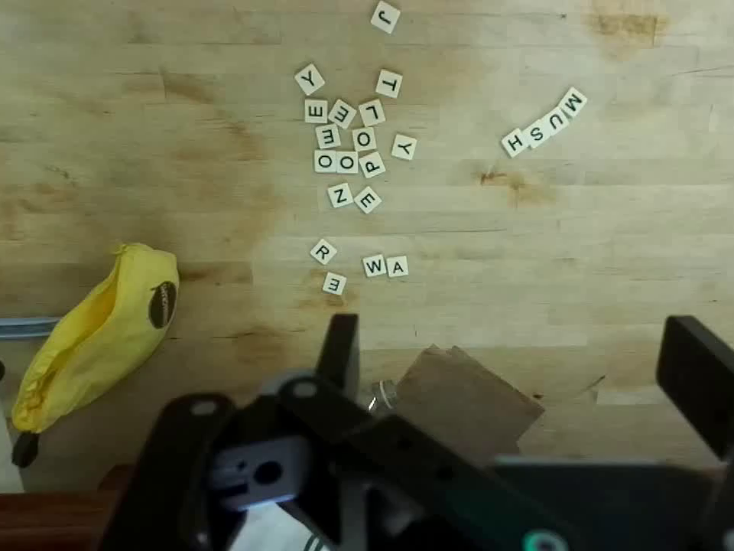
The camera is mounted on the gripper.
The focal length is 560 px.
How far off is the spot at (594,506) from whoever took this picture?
It's about 84 mm away.
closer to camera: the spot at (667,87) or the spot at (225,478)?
The spot at (225,478), I think.
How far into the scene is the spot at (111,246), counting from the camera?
It's about 525 mm away.
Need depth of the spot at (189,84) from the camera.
That's 474 mm.
